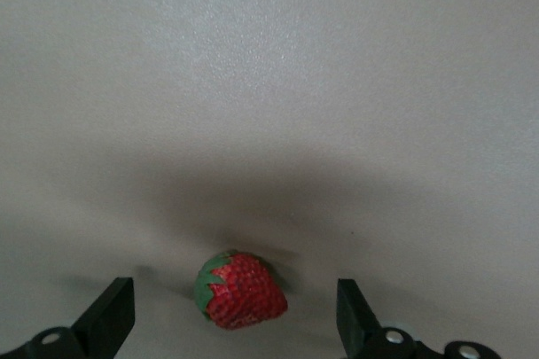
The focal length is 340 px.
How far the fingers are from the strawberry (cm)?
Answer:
Approx. 2.2 centimeters
